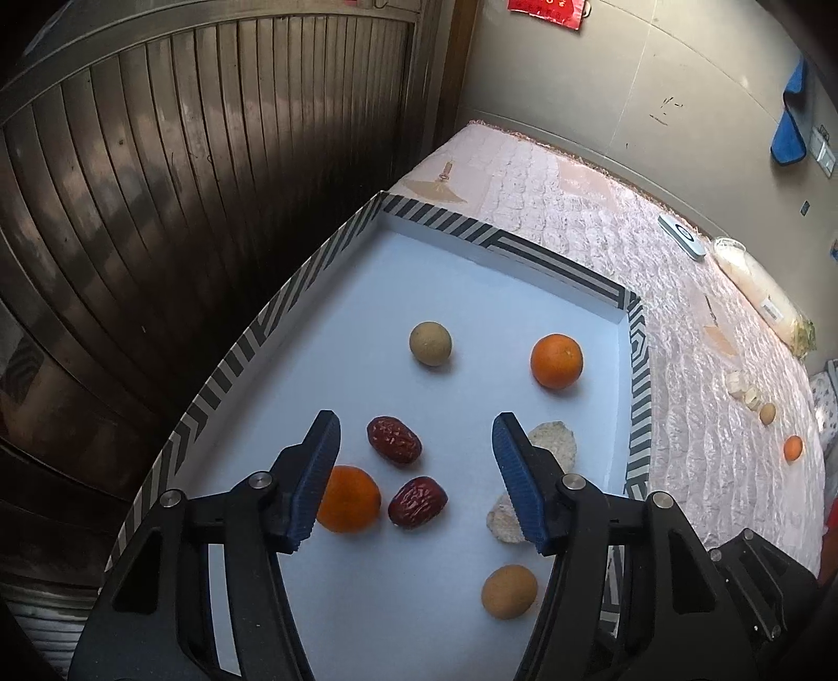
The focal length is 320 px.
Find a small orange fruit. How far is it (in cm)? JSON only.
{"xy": [557, 355], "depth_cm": 17.5}
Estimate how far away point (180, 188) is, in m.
0.181
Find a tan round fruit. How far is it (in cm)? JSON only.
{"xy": [429, 339], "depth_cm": 17.7}
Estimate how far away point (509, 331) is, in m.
0.215
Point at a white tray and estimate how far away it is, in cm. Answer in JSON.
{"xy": [385, 601], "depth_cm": 11.6}
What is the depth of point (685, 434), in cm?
18.3
